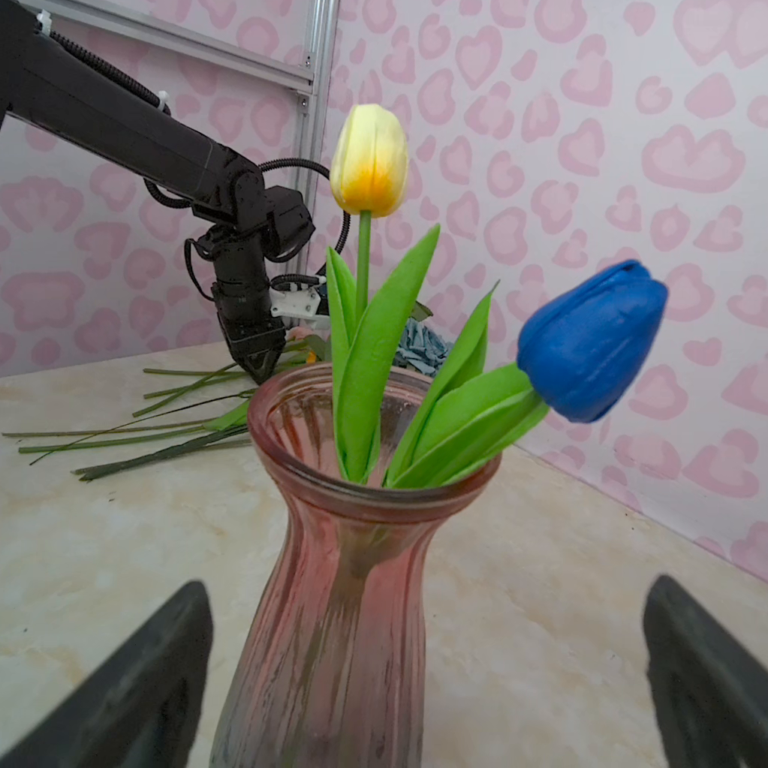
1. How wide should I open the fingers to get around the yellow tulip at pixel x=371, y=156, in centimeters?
roughly 3.0 cm
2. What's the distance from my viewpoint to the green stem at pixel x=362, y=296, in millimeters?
Roughly 214 mm.
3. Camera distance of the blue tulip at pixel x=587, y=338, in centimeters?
Estimated at 13.3 cm.
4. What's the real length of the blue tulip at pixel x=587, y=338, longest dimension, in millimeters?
Around 41 mm, longest side.
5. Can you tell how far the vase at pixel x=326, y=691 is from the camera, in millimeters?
It's roughly 193 mm from the lens.
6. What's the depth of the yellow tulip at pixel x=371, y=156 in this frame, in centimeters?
About 20.8 cm from the camera.
